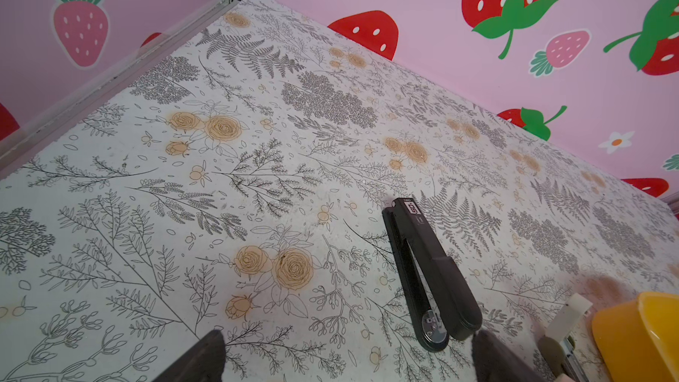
1. In the photo, does the black stapler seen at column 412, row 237 sit to the right or to the left of the fingertips?
A) right B) left
A
2. Which horizontal direction in the frame should the gripper slide to get away from the yellow tray seen at column 648, row 350?
A) right B) left
B
3. Will moving the gripper forward by 0.06 m undershoot the yellow tray seen at column 648, row 350 at the fingertips?
A) Yes B) No
A
4. With a forward move of 0.29 m, do the fingertips end up short of where they'd be level with the black stapler?
A) Yes B) No
B
